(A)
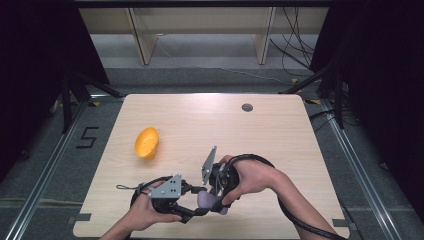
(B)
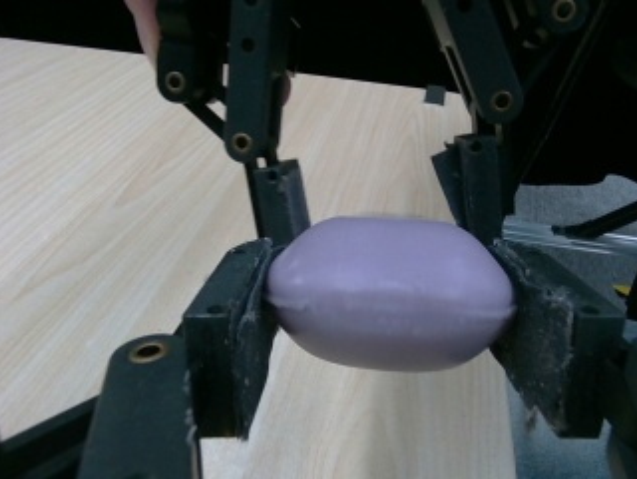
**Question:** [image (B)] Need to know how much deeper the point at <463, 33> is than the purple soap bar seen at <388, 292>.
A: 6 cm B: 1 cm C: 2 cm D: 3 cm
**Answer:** D

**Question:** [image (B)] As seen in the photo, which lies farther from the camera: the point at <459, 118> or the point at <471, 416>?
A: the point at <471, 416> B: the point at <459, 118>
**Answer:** B

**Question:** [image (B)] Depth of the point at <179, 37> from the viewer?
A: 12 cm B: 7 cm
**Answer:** A

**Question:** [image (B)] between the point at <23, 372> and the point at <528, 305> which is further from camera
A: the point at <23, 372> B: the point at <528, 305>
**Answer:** A

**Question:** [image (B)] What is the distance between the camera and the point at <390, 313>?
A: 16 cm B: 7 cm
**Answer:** B

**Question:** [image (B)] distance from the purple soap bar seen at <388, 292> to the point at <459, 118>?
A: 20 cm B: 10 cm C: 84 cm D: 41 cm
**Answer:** D

